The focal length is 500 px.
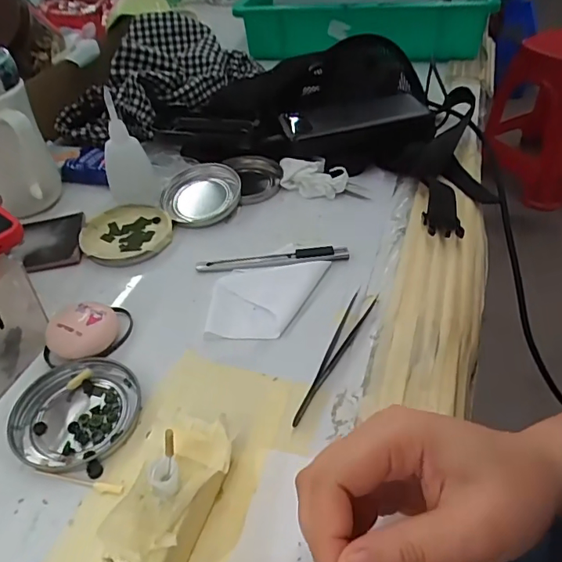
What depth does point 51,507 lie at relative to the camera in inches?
11.10

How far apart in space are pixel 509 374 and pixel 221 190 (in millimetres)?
1100

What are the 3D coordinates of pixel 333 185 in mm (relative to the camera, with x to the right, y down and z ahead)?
(51, -92, 485)

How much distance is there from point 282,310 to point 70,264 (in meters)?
0.194

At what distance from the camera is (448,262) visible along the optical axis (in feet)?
1.330

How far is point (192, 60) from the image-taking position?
63.2 centimetres

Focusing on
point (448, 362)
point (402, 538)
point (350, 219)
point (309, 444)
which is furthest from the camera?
point (350, 219)

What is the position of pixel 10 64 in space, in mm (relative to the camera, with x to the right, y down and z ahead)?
(-231, -185, 431)

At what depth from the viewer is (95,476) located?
0.959ft

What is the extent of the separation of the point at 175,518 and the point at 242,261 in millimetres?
225

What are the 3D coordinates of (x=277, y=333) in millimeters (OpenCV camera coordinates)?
(-3, 38, 363)

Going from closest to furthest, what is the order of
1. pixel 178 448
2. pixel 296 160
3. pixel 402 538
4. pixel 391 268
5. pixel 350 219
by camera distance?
pixel 402 538 → pixel 178 448 → pixel 391 268 → pixel 350 219 → pixel 296 160

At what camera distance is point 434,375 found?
1.086 ft

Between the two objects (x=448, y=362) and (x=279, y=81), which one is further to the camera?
(x=279, y=81)

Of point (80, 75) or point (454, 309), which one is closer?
point (454, 309)

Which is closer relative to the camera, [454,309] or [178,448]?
[178,448]

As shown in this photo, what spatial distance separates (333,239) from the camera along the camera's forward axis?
42.8cm

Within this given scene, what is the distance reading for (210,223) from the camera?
46.6 cm

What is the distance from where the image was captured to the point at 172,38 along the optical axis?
0.661m

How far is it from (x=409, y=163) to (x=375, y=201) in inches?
1.97

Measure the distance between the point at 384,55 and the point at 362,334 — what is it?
38.9cm

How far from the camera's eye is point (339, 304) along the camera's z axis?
1.261 feet

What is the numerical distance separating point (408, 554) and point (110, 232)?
1.246ft
